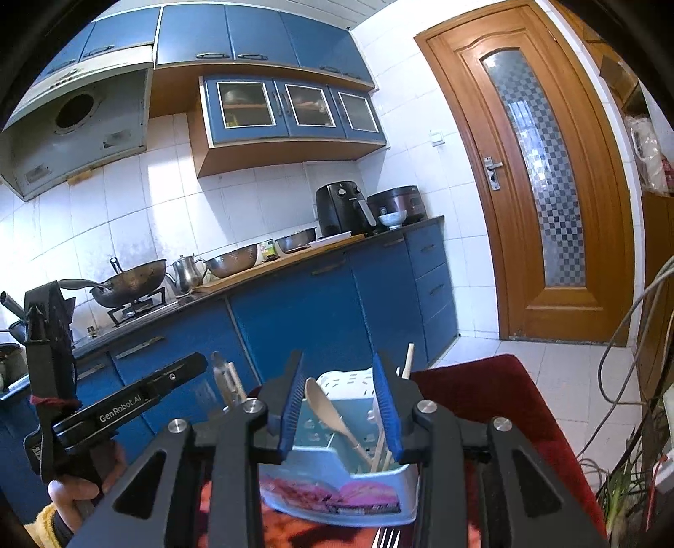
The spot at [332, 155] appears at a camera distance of 1.46 meters.
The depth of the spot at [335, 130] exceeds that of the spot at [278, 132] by 0.20 meters.
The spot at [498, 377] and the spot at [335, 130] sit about 1.33 meters from each other.
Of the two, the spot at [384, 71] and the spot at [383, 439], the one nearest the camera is the spot at [383, 439].
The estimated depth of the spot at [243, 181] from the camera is 1.20 meters.
